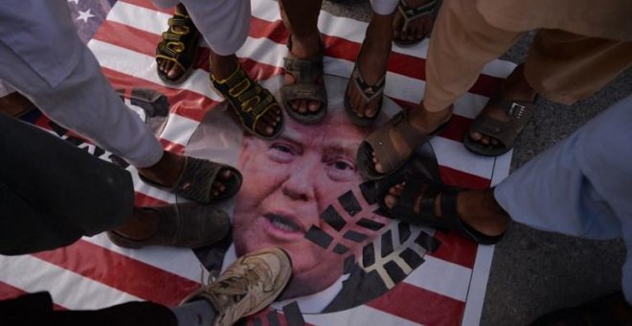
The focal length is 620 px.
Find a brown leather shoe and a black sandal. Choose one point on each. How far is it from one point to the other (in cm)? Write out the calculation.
Brown leather shoe: at (181, 227), depth ~ 123.2 cm
Black sandal: at (428, 206), depth ~ 124.1 cm
Offset across the image ~ 49.7 cm
Depth offset = 124.1 - 123.2 = 0.9 cm
Total distance = sqrt(offset across the image**2 + depth offset**2) = sqrt(49.7**2 + 0.9**2) = 49.7 cm
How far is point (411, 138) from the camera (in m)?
1.29
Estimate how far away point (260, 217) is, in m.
1.30
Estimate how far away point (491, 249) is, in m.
1.25
